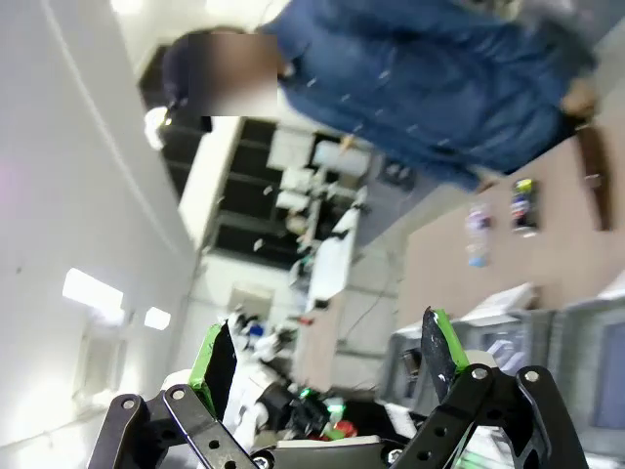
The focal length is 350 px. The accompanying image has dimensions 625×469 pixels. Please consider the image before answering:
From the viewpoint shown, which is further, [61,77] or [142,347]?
[142,347]

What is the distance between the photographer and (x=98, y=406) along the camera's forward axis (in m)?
2.471

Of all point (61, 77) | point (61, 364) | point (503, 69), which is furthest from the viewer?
point (61, 364)

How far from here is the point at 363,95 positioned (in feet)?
2.236

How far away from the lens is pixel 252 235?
6.072 m

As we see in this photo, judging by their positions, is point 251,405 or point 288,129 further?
point 288,129

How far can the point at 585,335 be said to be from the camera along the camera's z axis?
420 millimetres

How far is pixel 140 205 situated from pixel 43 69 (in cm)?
182.0

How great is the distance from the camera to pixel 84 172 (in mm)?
1895

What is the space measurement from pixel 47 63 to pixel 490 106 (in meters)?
1.817

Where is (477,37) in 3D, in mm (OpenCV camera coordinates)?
(311, -385, 549)

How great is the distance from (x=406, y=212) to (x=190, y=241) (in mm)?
3160

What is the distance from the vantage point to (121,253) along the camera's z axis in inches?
107.76

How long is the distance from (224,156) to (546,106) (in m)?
6.093

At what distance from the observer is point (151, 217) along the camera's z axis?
3294 mm

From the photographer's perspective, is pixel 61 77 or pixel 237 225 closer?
pixel 61 77

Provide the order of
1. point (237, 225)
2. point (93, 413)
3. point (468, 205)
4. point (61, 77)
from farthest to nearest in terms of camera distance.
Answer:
point (237, 225) > point (93, 413) > point (61, 77) > point (468, 205)

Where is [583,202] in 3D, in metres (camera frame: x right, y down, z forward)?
(0.490, -0.070, 0.513)

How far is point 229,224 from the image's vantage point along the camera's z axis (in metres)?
6.044

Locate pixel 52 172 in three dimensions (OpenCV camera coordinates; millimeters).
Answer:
(-1401, -372, 1543)

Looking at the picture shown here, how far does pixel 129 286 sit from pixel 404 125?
3.054 metres

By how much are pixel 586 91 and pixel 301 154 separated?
583.8 centimetres

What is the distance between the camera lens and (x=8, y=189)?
1199mm
